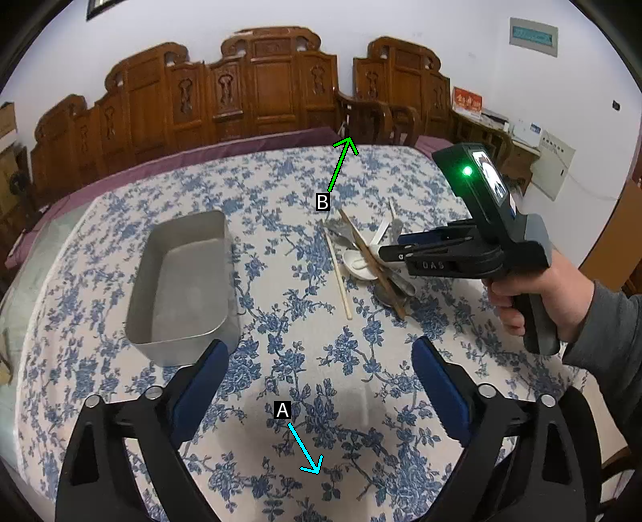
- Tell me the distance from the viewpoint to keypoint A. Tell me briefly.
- Maybe 166 millimetres.
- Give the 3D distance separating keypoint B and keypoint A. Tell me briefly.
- 1176 millimetres
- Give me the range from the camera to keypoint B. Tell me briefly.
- Approximately 1018 millimetres.
